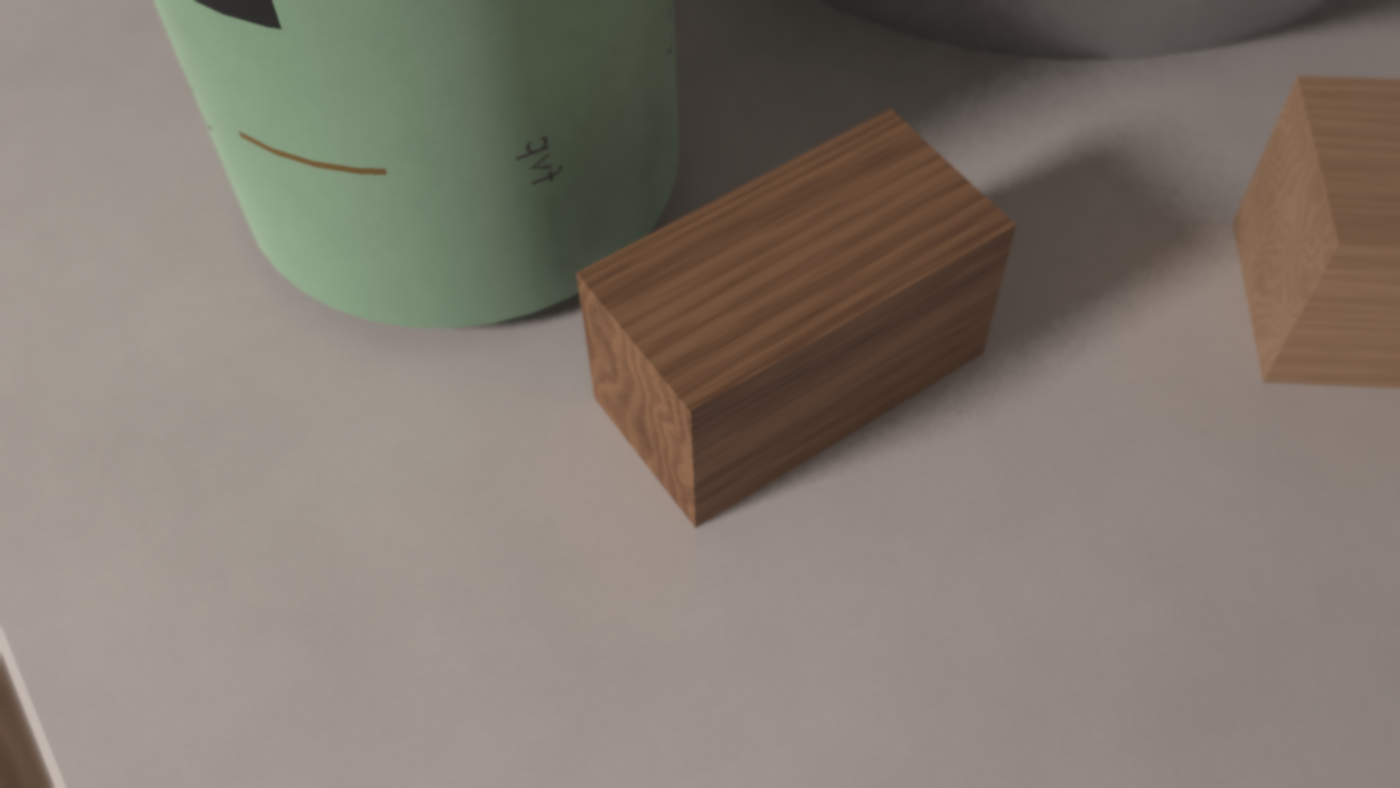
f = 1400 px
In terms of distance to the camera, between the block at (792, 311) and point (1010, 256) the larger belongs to point (1010, 256).
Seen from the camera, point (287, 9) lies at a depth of 0.199 m.
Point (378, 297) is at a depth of 0.254 m.
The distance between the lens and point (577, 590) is 0.235 m.
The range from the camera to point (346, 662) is 0.228 m.
